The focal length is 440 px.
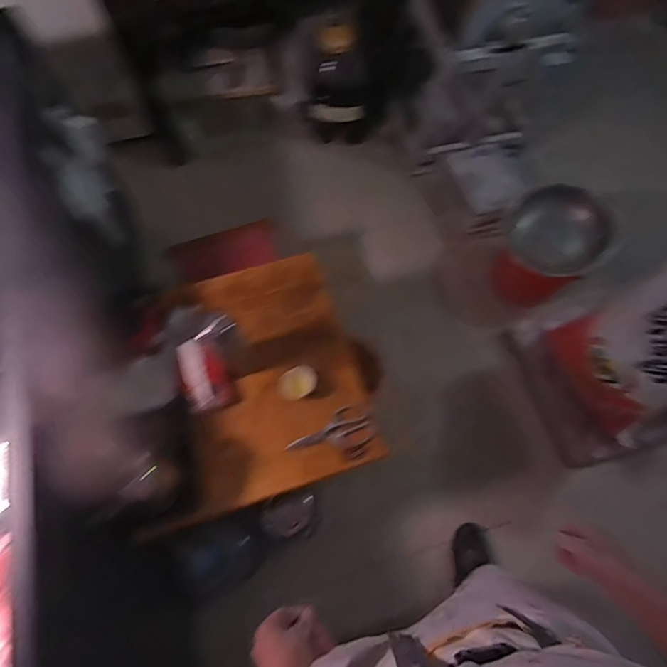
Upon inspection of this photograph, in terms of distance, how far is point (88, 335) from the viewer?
0.992 m

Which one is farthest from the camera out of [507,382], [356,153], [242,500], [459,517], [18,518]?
[356,153]

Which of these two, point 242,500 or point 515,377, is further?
point 515,377

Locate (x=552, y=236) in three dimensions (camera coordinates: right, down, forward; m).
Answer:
(0.860, -0.382, 1.725)

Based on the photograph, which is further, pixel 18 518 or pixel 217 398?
pixel 217 398

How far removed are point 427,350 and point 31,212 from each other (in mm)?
1285

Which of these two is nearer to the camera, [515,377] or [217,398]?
[217,398]

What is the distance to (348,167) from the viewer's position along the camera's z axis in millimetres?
2086

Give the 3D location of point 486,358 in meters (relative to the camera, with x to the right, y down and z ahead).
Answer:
(0.569, 0.092, 1.636)

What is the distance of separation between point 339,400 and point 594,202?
1.203 m

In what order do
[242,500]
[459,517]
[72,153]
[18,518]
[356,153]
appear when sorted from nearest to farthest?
1. [18,518]
2. [242,500]
3. [72,153]
4. [459,517]
5. [356,153]

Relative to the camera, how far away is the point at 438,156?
218.5cm

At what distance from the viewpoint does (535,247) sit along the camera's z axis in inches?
70.37

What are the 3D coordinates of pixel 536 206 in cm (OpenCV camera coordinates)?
(76.3, -47.7, 164.8)

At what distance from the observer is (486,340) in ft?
5.463

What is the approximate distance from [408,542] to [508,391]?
64.1 cm

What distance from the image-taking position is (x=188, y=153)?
221.9cm

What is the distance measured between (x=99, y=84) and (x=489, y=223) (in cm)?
159.8

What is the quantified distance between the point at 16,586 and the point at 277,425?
1.813ft

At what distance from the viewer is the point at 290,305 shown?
1.321 meters

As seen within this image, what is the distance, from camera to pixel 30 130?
3.744 feet

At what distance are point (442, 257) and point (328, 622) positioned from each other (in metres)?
1.576

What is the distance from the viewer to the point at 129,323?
3.607 ft
